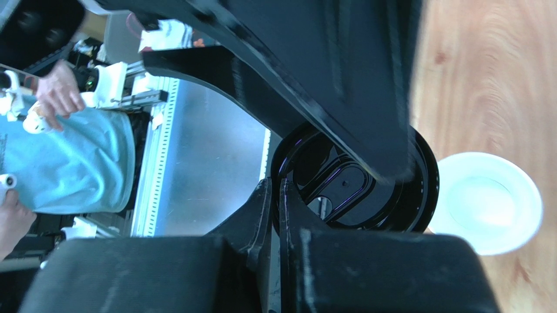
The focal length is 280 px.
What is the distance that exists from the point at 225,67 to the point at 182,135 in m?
0.578

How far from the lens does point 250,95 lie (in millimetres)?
164

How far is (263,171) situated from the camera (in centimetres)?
52.0

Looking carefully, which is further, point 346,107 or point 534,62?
point 534,62

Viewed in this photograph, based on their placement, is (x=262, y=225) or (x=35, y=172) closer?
(x=262, y=225)

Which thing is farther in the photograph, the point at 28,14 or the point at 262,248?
the point at 28,14

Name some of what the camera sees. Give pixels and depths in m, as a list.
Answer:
- cup (487, 202): 0.313 m

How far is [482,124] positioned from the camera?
0.329 meters

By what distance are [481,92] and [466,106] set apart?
0.074 feet

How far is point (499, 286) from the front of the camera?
29.6 centimetres

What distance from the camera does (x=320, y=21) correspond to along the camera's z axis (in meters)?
0.082

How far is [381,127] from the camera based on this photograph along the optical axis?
0.091m

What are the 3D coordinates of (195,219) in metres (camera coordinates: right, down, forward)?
(-0.175, 0.142, 0.618)

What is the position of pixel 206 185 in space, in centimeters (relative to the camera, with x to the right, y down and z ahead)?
(-15.1, 6.7, 61.4)

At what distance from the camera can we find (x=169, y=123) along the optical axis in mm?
744

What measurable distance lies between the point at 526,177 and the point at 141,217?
30.88 inches

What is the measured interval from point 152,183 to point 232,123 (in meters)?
0.312

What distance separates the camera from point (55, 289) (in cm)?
3.1
